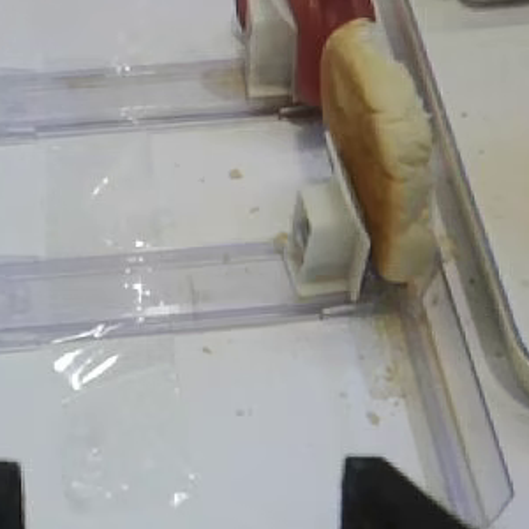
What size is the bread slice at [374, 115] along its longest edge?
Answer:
Approx. 3.3 inches
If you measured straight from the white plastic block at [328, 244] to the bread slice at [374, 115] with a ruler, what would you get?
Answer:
Approx. 2.0 inches
